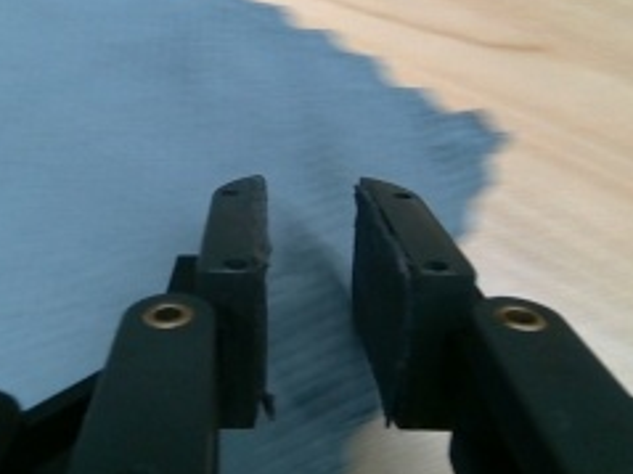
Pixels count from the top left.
What's the range from the camera to the point at (512, 440) (centimetres)? Number only. Answer: 6.0
distance camera the point at (581, 115)
I need it in centimetres. Number only. Answer: 14.0
What's the camera depth reading for the point at (146, 358) (centimetres)? Number only. Answer: 6.2
I'd like to know the distance between the point at (581, 115) and the point at (146, 358). I need it in centimetres. Number only. Answer: 11.9
Tell me the distance between the point at (602, 125) and the point at (626, 213). I need it in centimetres. Number only. Answer: 2.3
Nearer to camera: the point at (626, 213), or the point at (438, 297)? Answer: point at (438, 297)
Along the viewing direction, how far away is the point at (602, 125) (centimetres)? Number only. Answer: 13.9
